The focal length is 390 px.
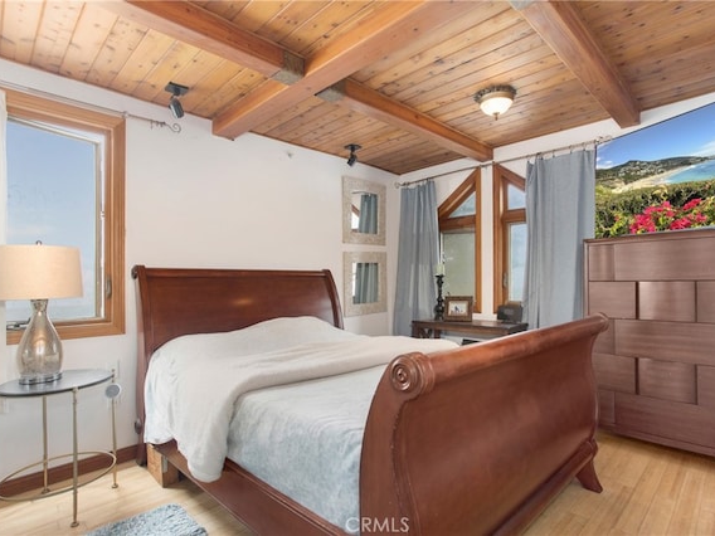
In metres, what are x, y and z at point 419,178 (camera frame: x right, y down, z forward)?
(0.75, -1.09, 4.72)

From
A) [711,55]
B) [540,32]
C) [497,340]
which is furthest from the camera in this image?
[711,55]

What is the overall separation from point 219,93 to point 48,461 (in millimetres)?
2576

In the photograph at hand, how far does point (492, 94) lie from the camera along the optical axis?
8.79 feet

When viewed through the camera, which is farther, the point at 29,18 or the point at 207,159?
the point at 207,159

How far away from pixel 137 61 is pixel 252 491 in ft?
8.16

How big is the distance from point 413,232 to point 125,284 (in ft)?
9.67

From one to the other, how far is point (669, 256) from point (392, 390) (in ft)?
8.10

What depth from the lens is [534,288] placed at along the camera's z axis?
3.56 m

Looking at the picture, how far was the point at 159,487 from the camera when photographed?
2427 millimetres

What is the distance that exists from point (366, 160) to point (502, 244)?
1.74 metres

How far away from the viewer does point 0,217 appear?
7.52ft

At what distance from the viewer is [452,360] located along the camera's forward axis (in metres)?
1.14

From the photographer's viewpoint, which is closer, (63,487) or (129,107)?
(63,487)

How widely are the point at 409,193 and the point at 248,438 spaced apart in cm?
360

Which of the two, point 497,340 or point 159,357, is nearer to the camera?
point 497,340

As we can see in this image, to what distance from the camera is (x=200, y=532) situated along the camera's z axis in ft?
6.38

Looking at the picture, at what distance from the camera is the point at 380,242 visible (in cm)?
470

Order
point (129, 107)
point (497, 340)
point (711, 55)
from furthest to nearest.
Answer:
point (129, 107) > point (711, 55) > point (497, 340)

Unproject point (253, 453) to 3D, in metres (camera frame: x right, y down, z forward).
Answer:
(-0.44, 0.78, 1.67)

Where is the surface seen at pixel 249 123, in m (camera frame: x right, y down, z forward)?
(-0.83, -1.12, 3.08)

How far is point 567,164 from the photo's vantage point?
3.39 m

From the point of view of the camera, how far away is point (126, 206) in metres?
2.84
